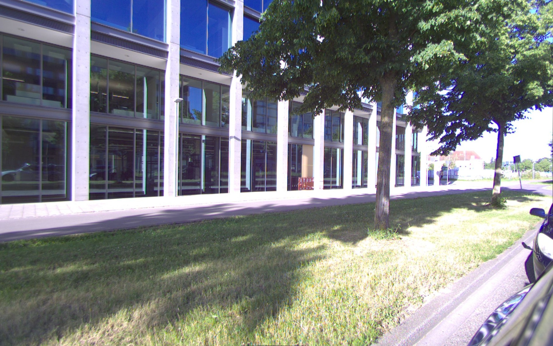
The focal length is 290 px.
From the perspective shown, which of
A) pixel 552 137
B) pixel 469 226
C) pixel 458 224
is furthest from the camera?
pixel 552 137

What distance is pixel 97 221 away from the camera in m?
7.78

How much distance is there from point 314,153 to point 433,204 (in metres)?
11.7

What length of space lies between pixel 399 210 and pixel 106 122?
44.4 feet

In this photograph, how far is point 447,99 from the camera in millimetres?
13843

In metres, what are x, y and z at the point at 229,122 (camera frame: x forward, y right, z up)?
(16.52, -2.50, 2.62)

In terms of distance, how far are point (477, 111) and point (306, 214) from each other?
9123 mm

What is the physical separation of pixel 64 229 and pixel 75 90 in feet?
22.8

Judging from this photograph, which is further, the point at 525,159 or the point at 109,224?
the point at 525,159

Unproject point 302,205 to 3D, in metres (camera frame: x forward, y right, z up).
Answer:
(12.00, 1.27, -1.44)

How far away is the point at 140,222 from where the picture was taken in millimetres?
7832

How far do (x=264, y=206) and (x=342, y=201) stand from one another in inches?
172

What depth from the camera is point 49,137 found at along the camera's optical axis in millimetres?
12524

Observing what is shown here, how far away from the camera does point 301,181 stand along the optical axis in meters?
22.3

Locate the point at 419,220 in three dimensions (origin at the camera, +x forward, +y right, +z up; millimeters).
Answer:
(8430, 4316, -1435)

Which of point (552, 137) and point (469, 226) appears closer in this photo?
point (469, 226)

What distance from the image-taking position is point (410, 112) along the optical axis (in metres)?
14.1

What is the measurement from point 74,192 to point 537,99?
62.3 feet

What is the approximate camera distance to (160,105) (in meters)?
15.6

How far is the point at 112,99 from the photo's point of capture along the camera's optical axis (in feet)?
76.3

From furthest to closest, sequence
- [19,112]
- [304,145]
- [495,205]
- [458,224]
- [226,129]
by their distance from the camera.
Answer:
1. [304,145]
2. [226,129]
3. [495,205]
4. [19,112]
5. [458,224]

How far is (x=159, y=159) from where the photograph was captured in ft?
51.1

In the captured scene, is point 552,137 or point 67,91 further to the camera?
point 552,137
